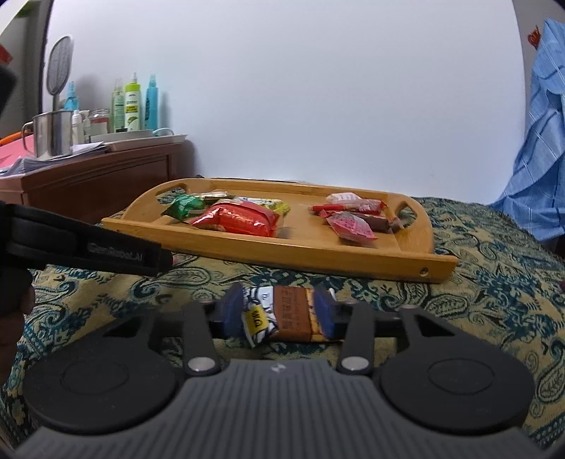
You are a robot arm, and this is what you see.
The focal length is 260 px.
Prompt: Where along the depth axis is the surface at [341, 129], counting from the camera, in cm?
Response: It's 62.4cm away.

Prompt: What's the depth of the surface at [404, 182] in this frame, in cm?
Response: Somewhere near 62.8cm.

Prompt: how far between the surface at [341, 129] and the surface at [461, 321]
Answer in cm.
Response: I get 56.6cm.

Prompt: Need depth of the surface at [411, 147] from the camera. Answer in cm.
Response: The depth is 59.5cm.

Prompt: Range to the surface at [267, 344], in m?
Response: I'd say 0.148m.

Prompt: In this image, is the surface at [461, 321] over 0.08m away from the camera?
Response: Yes.

